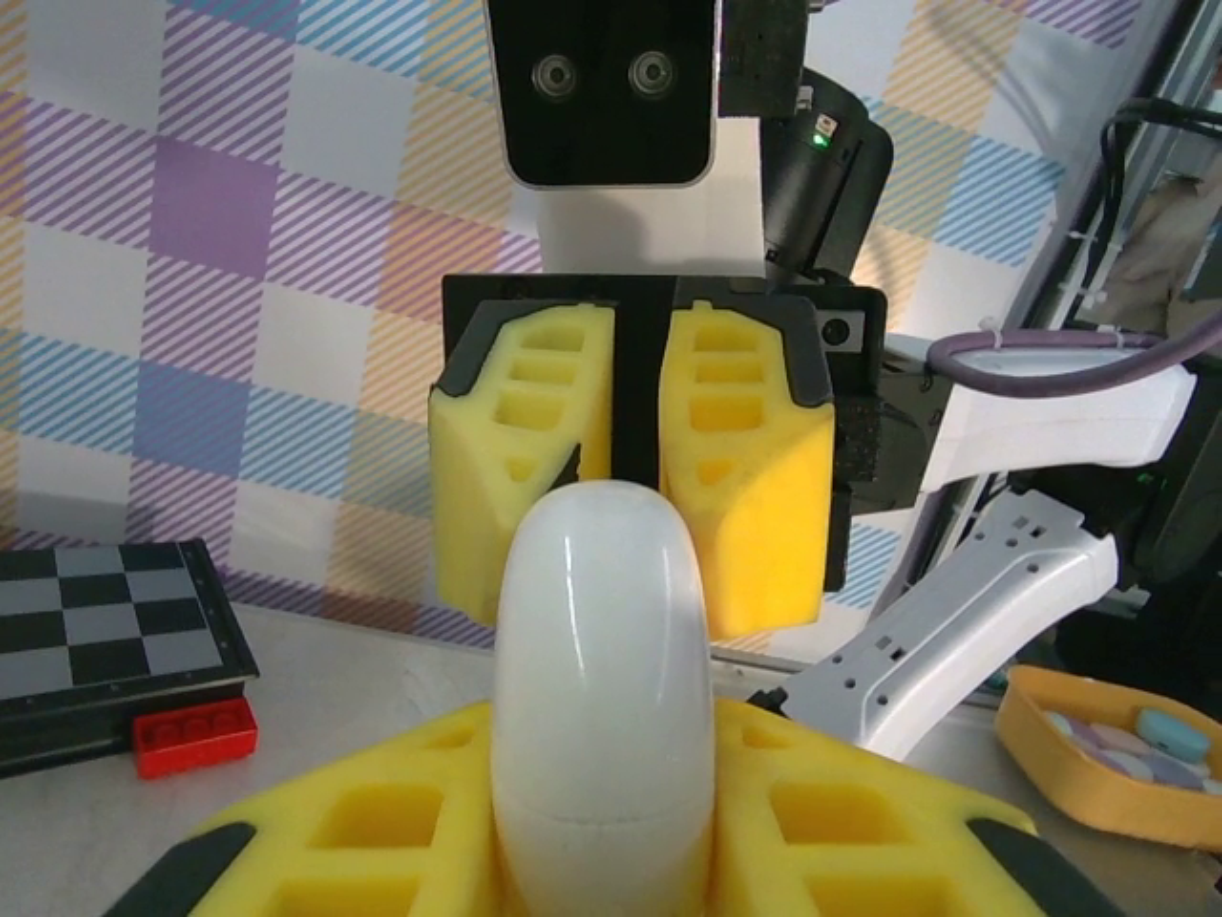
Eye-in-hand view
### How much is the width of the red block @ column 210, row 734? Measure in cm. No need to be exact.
4cm

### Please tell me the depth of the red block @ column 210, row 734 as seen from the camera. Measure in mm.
453mm

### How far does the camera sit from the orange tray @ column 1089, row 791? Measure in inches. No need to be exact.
25in

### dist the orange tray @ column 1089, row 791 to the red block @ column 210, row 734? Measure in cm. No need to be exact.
69cm

